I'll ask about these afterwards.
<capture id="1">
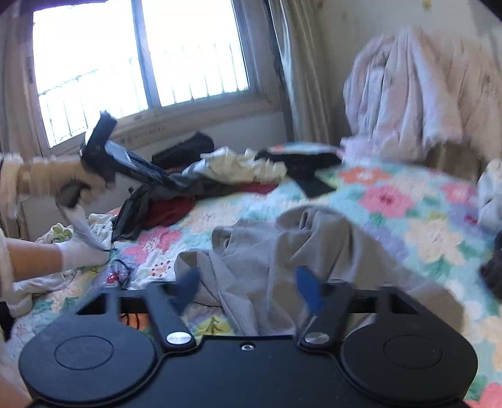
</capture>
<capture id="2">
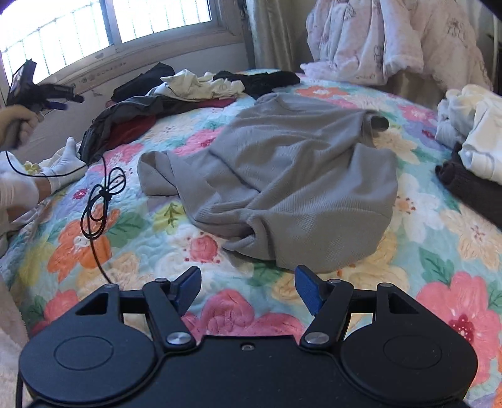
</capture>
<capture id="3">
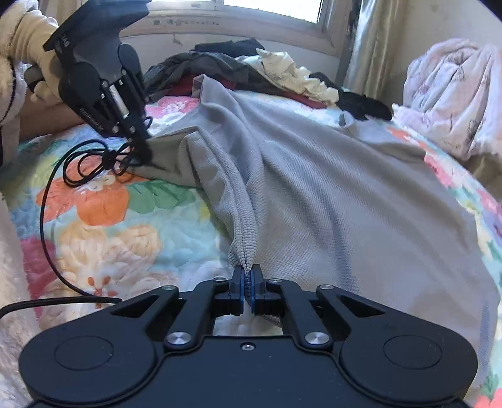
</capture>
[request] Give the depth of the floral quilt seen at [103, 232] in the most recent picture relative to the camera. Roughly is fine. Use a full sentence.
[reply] The floral quilt seen at [103, 232] in the most recent picture has a depth from the camera of 22 centimetres.
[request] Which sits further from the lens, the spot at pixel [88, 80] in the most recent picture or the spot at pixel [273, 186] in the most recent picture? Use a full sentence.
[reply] Given the spot at pixel [273, 186] in the most recent picture and the spot at pixel [88, 80] in the most recent picture, the farther one from the lens is the spot at pixel [273, 186] in the most recent picture.
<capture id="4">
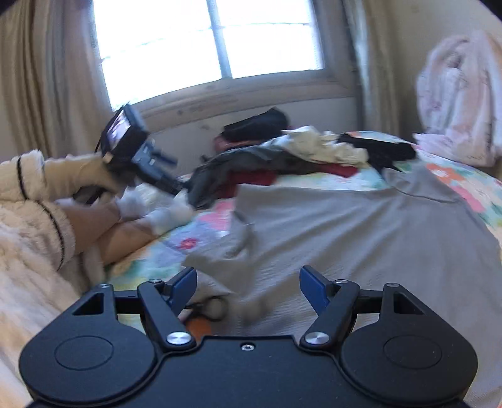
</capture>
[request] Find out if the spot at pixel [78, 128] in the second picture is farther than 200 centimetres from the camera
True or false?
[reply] False.
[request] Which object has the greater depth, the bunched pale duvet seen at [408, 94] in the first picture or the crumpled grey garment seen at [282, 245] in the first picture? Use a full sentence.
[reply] Comparing the bunched pale duvet seen at [408, 94] in the first picture with the crumpled grey garment seen at [282, 245] in the first picture, the object at greater depth is the bunched pale duvet.
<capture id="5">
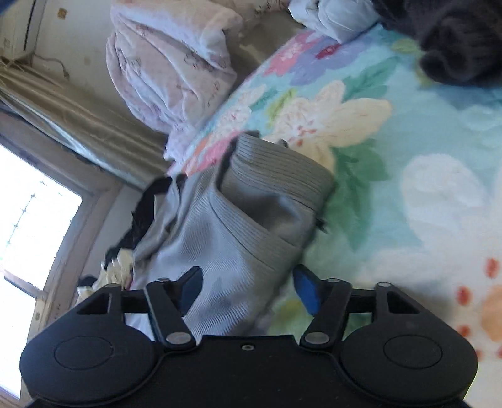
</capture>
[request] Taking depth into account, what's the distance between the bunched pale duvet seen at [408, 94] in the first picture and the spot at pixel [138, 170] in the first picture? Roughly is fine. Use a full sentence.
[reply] Going straight from the bunched pale duvet seen at [408, 94] in the first picture to the spot at pixel [138, 170] in the first picture covers 97 centimetres.
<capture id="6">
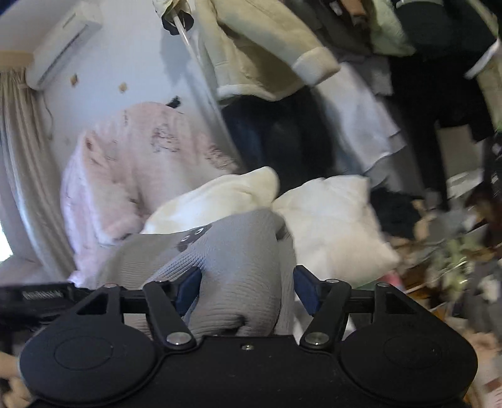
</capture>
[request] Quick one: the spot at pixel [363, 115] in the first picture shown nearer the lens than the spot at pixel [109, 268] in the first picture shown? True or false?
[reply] False.
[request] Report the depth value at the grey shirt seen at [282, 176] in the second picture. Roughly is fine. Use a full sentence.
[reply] Relative to the camera, the grey shirt seen at [282, 176] in the second picture sits at a depth of 33 centimetres.
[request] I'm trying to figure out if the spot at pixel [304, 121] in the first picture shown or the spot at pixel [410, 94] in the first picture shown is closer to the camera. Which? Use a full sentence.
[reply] Between the spot at pixel [304, 121] in the first picture shown and the spot at pixel [410, 94] in the first picture shown, the one closer to the camera is the spot at pixel [410, 94] in the first picture shown.
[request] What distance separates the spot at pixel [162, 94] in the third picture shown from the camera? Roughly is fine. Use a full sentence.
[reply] The distance between the lens and the spot at pixel [162, 94] in the third picture shown is 52 centimetres.
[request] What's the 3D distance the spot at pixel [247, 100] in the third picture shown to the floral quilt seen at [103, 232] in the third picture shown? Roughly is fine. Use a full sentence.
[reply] From the spot at pixel [247, 100] in the third picture shown to the floral quilt seen at [103, 232] in the third picture shown it is 38 centimetres.
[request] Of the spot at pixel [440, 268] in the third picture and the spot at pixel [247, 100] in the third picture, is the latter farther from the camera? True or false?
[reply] True.
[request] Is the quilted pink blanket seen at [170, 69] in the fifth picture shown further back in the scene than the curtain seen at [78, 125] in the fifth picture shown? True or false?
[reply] False.
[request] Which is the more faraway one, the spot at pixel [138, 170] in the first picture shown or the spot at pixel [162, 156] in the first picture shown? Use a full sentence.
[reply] As for the spot at pixel [138, 170] in the first picture shown and the spot at pixel [162, 156] in the first picture shown, the farther away is the spot at pixel [162, 156] in the first picture shown.
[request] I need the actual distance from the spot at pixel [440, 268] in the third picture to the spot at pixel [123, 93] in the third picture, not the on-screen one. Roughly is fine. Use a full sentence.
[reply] From the spot at pixel [440, 268] in the third picture to the spot at pixel [123, 93] in the third picture it is 44 centimetres.
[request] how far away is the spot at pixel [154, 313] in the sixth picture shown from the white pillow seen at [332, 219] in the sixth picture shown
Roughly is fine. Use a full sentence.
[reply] A string stretched from the white pillow seen at [332, 219] in the sixth picture shown to the spot at pixel [154, 313] in the sixth picture shown would measure 27 centimetres.
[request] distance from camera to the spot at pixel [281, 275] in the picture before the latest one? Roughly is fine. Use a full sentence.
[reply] The spot at pixel [281, 275] in the picture before the latest one lies at roughly 13 centimetres from the camera.
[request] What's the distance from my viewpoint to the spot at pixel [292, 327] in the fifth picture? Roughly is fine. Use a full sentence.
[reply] The spot at pixel [292, 327] in the fifth picture has a depth from the camera of 12 centimetres.
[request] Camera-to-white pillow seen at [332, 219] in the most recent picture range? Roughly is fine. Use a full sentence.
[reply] The range from the camera to the white pillow seen at [332, 219] in the most recent picture is 29 centimetres.
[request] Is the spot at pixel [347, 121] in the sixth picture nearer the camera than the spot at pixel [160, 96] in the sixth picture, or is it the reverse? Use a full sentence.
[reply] Comparing the spot at pixel [347, 121] in the sixth picture and the spot at pixel [160, 96] in the sixth picture, the smaller distance from the camera belongs to the spot at pixel [347, 121] in the sixth picture.
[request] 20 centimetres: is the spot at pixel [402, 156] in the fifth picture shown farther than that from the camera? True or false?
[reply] False.
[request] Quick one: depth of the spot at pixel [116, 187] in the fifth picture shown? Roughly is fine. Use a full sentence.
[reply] Relative to the camera, the spot at pixel [116, 187] in the fifth picture shown sits at a depth of 129 centimetres.
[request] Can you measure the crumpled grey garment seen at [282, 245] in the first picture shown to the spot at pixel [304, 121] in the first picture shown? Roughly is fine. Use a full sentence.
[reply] Measured in 3D, the distance from the crumpled grey garment seen at [282, 245] in the first picture shown to the spot at pixel [304, 121] in the first picture shown is 117 centimetres.
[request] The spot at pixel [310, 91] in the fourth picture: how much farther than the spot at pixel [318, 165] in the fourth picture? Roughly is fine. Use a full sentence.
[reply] From the camera, the spot at pixel [310, 91] in the fourth picture is more distant than the spot at pixel [318, 165] in the fourth picture by 53 centimetres.
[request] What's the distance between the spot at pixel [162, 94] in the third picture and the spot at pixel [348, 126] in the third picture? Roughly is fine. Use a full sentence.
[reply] The straight-line distance between the spot at pixel [162, 94] in the third picture and the spot at pixel [348, 126] in the third picture is 46 centimetres.
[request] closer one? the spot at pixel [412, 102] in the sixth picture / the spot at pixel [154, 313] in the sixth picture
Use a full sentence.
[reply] Of the spot at pixel [412, 102] in the sixth picture and the spot at pixel [154, 313] in the sixth picture, the camera is closer to the spot at pixel [154, 313] in the sixth picture.
